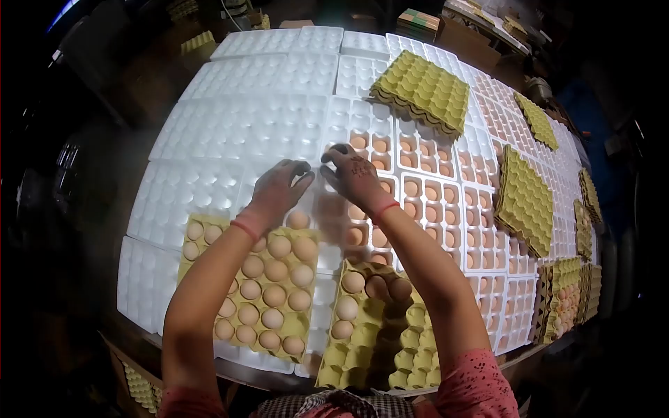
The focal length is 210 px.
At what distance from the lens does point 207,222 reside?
41.3 centimetres

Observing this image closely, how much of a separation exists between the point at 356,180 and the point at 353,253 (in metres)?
0.169

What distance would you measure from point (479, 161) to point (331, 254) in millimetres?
541

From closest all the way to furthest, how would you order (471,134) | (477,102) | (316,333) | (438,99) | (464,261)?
(316,333)
(464,261)
(438,99)
(471,134)
(477,102)

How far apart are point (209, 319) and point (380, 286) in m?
0.296

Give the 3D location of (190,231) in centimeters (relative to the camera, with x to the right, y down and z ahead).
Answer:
(-29.7, 5.7, 40.1)

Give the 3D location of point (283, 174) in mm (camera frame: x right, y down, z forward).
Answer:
(-69, -52, 347)

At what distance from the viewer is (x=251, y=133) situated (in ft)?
1.779

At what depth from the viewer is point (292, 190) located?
0.344m

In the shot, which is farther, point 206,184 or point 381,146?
point 381,146

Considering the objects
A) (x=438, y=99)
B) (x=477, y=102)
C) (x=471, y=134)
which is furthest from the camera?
(x=477, y=102)

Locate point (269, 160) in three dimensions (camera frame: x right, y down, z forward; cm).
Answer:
(-14.0, -11.3, 51.6)

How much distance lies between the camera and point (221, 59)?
0.666m

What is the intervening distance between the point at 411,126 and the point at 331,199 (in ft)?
1.063

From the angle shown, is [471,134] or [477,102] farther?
[477,102]

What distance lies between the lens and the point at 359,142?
1.802 ft

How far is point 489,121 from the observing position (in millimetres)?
607

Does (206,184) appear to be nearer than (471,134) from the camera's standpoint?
Yes

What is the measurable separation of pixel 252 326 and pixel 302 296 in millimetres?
123

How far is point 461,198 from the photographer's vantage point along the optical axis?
487 mm

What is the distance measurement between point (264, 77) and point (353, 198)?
1.866ft

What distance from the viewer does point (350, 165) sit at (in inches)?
13.81

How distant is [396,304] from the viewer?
0.366m
